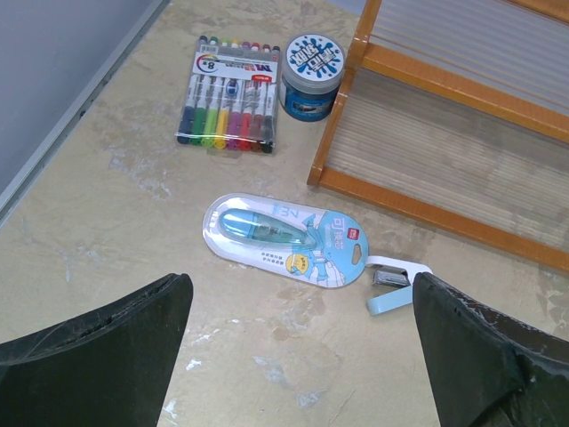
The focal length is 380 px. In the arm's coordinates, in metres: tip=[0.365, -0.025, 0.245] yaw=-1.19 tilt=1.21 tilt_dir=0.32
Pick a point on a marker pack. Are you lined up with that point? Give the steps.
Marker pack: at (227, 122)
Where the gripper would land if lowered straight down: (272, 332)
Offset right in the image ≈ -0.058 m
Offset up in the image ≈ 0.212 m
Image right, in the arm's axes = (cos(yaw), sin(yaw)) = (cos(-1.19), sin(-1.19)) = (0.372, -0.928)
Image up, in the arm's axes = (-sin(yaw), cos(yaw)) = (0.928, 0.372)
Move = offset right · image right + offset up · image up = -0.058 · (0.372, -0.928) + 0.212 · (0.928, 0.372) = (0.175, 0.133) m
Goal = tip + move = (0.365, -0.025) + (0.175, 0.133) = (0.540, 0.108) m
Length of the move = √(0.175² + 0.133²) = 0.220 m
Lined up (within 0.02 m)? 0.220 ≥ 0.02, so no
